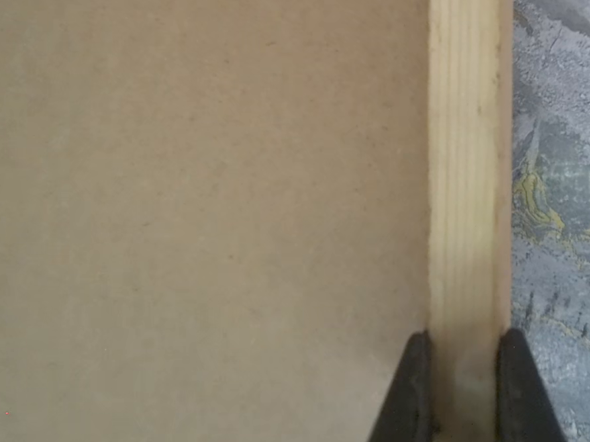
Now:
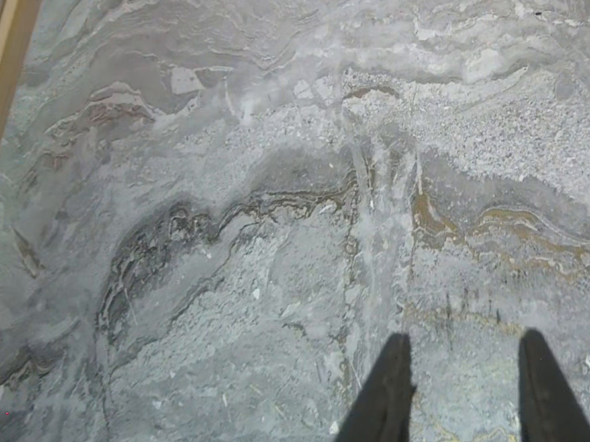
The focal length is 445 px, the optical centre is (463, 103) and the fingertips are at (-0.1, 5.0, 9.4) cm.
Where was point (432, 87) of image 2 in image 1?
[582, 39]
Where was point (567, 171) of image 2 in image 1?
out of view
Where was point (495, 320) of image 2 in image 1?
[580, 333]
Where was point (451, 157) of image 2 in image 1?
[582, 142]
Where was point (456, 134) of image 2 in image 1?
out of view
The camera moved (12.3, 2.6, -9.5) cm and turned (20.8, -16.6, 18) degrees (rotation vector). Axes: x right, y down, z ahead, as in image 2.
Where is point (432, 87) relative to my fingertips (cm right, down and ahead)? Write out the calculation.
Match in image 1: (582, 39)
Lens distortion: small
Without the rotation = (582, 39) rotated by (-20.8, 16.6, -18) degrees = (732, 142)
Parallax in x = 732 - 432 = 300 px
Pixels from centre = 732 - 463 = 269 px
Depth = (focal length * move right - pixels from centre * move ahead) / parallax = (445 * 12.3 - 269 * (-9.5)) / 300 = (5473.5 - (-2555.5)) / 300 = 8029 / 300 = 26.8 cm
Right of the camera = (x - centre x) * depth / focal length = (432 - 463) * 26.8 / 445 = -1.9 cm
Down from the camera = (y - centre y) * depth / focal length = (87 - 103) * 26.8 / 445 = -1.0 cm
From the fingertips = (right, down, depth) - fingertips = (-1.9, -1.0, 26.8) - (-0.1, 5.0, 9.4) = (-1.8, -6.0, 17.4) cm
Between the fingers? no
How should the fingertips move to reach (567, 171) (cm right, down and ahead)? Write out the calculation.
Match in image 1: out of view, so can't triangulate
Depth: about 23.0 cm
Right of the camera: about 5.4 cm
Down from the camera: about 3.3 cm
From the fingertips = (right, down, depth) - fingertips = (5.4, 3.3, 23.0) - (-0.1, 5.0, 9.4) = (5.5, -1.7, 13.6) cm
Between the fingers? no
